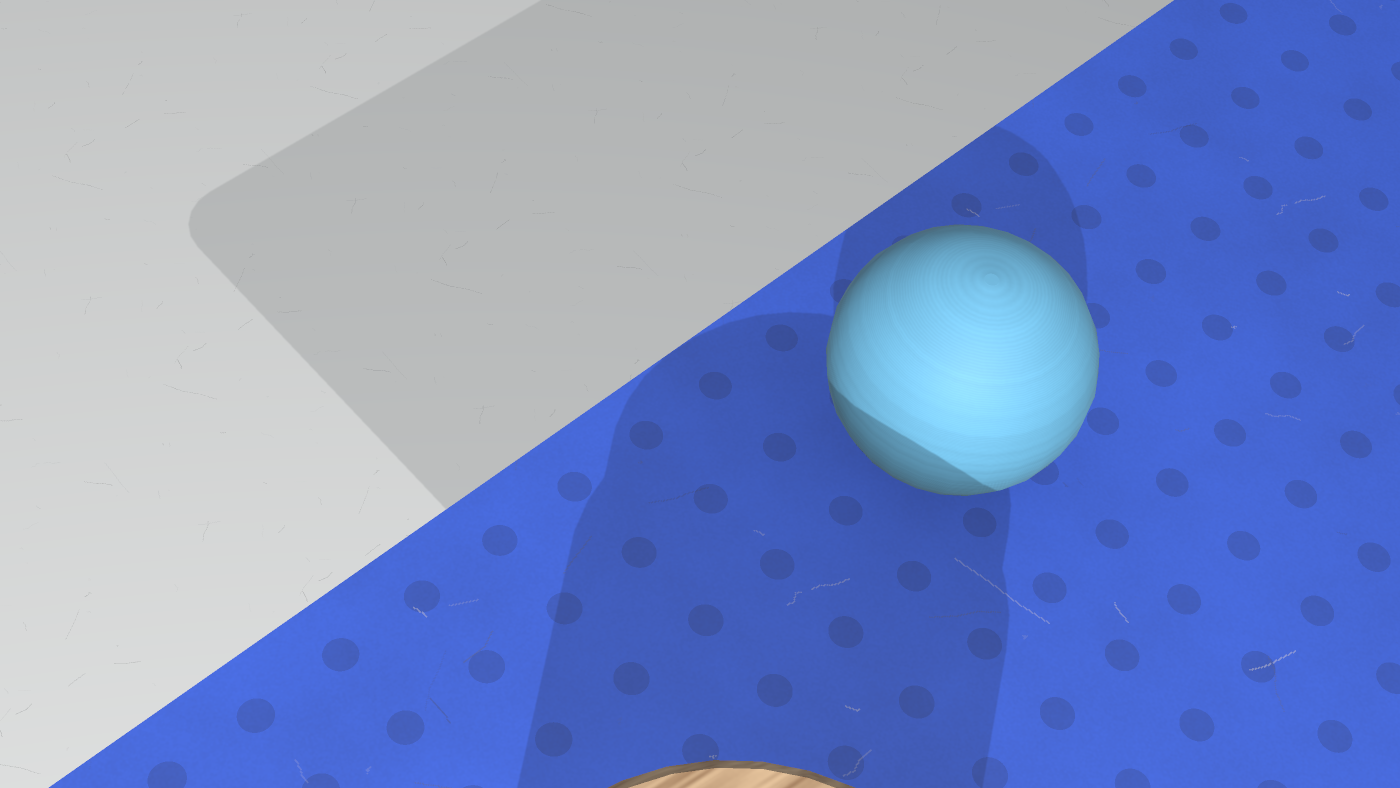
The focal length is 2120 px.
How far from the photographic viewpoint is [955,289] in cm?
41.9

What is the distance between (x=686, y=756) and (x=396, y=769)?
57mm

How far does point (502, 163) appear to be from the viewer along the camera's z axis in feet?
4.509

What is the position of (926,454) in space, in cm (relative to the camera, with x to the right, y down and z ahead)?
(4.5, 1.2, 42.5)

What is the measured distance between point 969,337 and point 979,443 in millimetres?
22

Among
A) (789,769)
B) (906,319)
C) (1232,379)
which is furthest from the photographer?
(1232,379)

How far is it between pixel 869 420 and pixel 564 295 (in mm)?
904

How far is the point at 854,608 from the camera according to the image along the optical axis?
1.446ft

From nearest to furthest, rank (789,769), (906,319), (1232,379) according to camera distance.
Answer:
(789,769), (906,319), (1232,379)

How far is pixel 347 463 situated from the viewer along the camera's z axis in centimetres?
123.8

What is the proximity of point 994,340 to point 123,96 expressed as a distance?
1.064 m

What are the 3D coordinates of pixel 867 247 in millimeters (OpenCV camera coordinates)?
(39, -34, 494)

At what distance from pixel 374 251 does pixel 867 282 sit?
3.038 ft

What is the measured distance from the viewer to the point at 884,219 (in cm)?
49.9

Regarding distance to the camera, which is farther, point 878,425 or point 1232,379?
point 1232,379

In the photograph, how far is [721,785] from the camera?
288mm

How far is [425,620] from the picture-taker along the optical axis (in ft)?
1.406

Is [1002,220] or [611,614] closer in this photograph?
[611,614]

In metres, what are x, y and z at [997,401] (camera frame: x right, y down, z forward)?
(0.059, 0.001, 0.417)

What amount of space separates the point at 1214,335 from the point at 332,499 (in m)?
0.808

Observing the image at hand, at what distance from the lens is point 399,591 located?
0.432 m

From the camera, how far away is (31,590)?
1172 mm

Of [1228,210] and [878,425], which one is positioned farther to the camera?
[1228,210]
